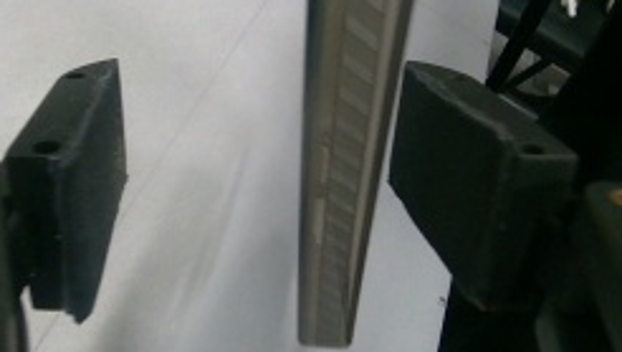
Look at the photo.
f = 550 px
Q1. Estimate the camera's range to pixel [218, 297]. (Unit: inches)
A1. 6.4 in

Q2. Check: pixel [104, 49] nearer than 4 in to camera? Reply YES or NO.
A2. NO

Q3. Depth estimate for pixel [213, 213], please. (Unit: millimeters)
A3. 175 mm

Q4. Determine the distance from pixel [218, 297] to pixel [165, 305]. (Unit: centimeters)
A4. 1.6 cm

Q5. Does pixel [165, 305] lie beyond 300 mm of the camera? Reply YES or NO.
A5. NO

